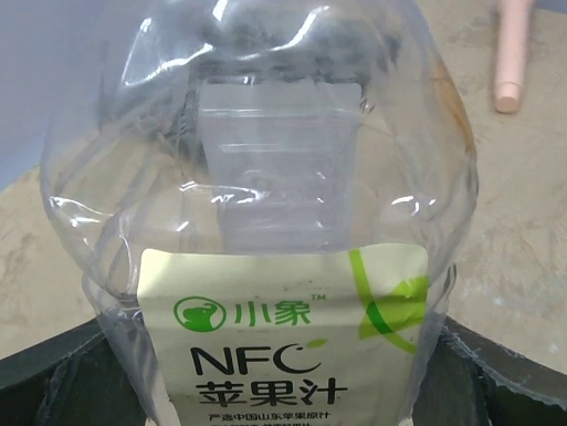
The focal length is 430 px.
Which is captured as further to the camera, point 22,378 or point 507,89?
point 507,89

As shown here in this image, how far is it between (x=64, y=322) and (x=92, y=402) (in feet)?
1.29

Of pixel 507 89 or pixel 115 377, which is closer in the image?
pixel 115 377

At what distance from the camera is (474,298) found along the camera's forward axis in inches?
14.46

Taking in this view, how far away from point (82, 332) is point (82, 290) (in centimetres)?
39.5

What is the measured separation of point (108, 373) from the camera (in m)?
0.10

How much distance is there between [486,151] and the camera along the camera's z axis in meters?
0.46

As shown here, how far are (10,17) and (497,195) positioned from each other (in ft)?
1.97

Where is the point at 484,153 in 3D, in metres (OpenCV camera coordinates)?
(0.219, -0.065, 0.458)

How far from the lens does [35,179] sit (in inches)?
22.85

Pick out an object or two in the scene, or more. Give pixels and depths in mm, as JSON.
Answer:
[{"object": "pinkish stick", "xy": [514, 42], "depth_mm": 510}]

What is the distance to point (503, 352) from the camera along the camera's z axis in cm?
8.9

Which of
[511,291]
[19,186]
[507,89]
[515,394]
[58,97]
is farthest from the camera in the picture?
[58,97]

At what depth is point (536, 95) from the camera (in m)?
0.49

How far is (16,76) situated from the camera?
57.0cm

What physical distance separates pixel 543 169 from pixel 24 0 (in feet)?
2.07

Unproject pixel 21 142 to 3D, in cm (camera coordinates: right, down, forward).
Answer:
(-35.6, -9.6, 60.4)

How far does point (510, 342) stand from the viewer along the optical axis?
1.112ft
